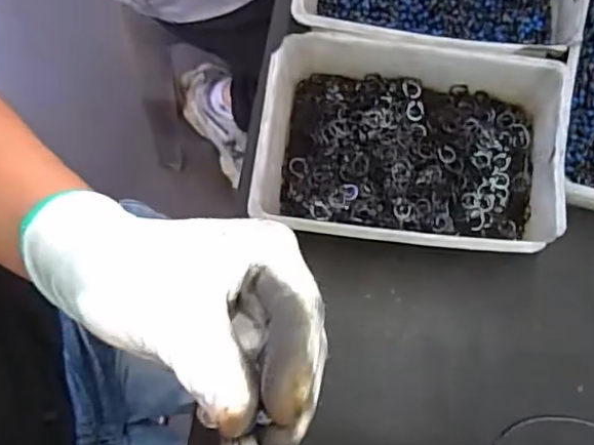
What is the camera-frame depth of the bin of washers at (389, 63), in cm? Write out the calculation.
Edges: (258, 127), (564, 161)
Actual size across the view ≈ 21.5 cm
Size in pixels = √((564 - 258)² + (161 - 127)²) = 308 px
Focal length ≈ 590 px
Depth = focal length · actual size / size in pixels = 590 · 21.5 / 308 = 41.2 cm
